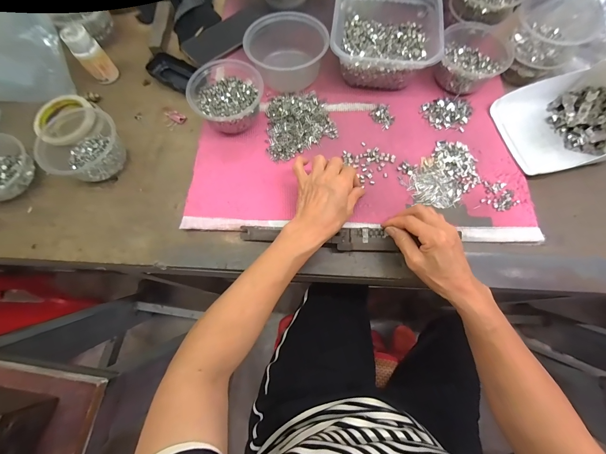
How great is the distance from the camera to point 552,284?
373 mm

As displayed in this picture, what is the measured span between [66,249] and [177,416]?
32.9 cm

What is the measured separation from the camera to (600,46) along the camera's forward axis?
463 millimetres

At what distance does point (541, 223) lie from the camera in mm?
396

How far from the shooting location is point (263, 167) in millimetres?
437

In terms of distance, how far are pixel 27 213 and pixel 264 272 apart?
408 millimetres

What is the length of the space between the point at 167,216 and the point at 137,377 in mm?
306

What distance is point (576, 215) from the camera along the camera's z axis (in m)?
0.404

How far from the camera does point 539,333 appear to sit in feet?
2.934

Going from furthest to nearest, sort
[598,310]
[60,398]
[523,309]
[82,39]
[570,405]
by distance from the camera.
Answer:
[598,310] → [523,309] → [82,39] → [60,398] → [570,405]

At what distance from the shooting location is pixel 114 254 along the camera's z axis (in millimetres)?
403

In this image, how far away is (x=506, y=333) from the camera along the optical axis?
1.014 ft

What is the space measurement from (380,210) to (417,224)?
82 millimetres

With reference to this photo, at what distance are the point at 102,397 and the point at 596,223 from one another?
77.1 centimetres

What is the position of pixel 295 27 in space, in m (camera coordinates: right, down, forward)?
(-0.014, -0.396, 0.536)

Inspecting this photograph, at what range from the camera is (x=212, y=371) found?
0.281 meters

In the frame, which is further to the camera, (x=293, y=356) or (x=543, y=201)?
(x=293, y=356)

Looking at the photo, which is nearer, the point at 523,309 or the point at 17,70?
the point at 17,70

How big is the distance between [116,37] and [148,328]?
913 millimetres

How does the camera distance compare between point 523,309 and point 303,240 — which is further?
point 523,309

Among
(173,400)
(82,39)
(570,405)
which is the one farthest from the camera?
(82,39)

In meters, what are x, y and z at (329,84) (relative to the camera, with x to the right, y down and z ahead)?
(0.048, -0.261, 0.493)

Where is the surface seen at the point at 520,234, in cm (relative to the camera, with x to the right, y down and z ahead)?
(31.1, 1.0, 38.6)
